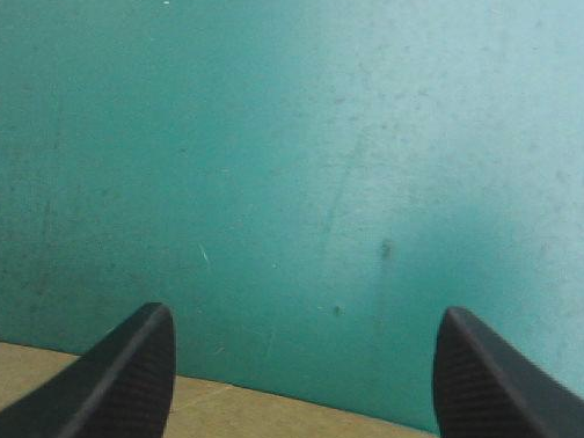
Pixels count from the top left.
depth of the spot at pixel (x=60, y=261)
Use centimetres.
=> 32.8
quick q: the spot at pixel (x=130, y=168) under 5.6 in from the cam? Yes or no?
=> no
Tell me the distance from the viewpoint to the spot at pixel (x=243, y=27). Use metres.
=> 0.292
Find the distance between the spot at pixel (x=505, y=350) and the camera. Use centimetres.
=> 10.0
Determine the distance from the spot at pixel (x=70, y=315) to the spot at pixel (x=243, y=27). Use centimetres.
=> 18.6
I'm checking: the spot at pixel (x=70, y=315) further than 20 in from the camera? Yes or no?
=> no
